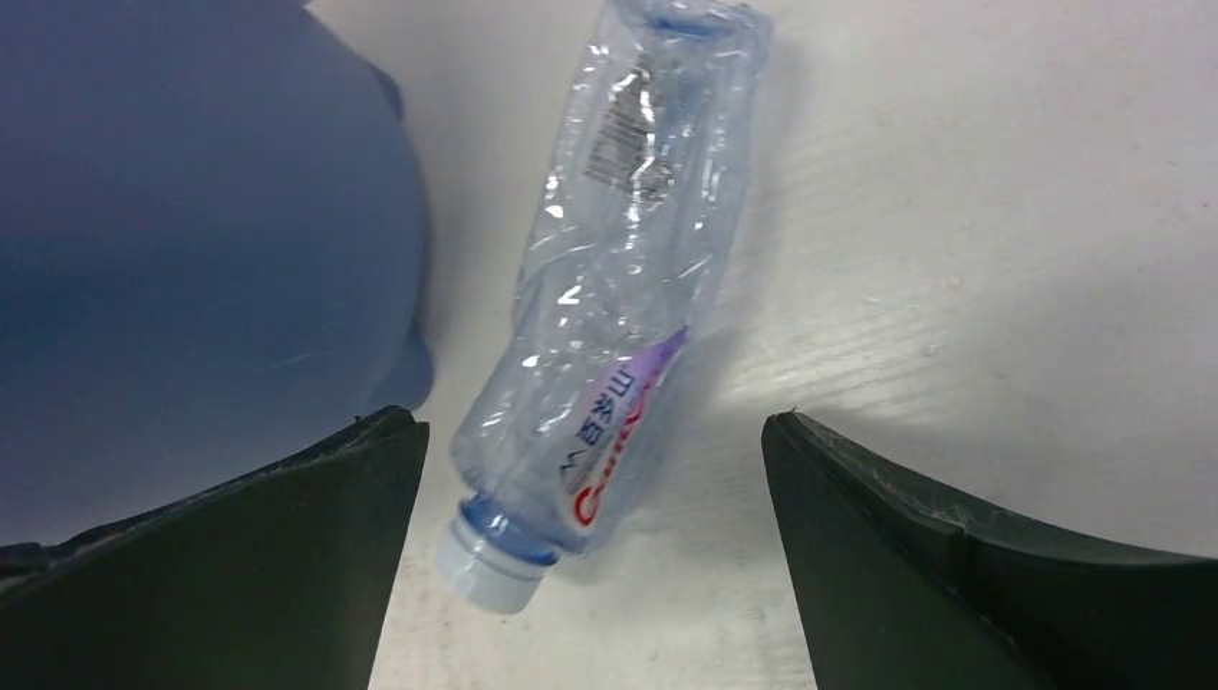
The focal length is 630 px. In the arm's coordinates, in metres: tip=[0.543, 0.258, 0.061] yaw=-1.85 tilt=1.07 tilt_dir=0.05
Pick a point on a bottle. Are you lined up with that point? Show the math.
Bottle: pixel (645, 183)
Spot straight below the gripper: (635, 419)
Gap right in the image ~ -0.006 m
Gap up in the image ~ 0.073 m
Image right, in the arm's axes = (cos(yaw), sin(yaw)) = (cos(-1.85), sin(-1.85)) = (-0.276, -0.961)
Image up, in the arm's axes = (-sin(yaw), cos(yaw)) = (0.961, -0.276)
Move = gap right * image right + gap up * image up = -0.006 * (-0.276, -0.961) + 0.073 * (0.961, -0.276) = (0.072, -0.014) m
New position = tip + move = (0.543, 0.258) + (0.072, -0.014) = (0.615, 0.244) m
Distance to move = sqrt(0.072**2 + (-0.014)**2) = 0.073 m
Lined up (within 0.02 m)? 0.073 >= 0.02, so no
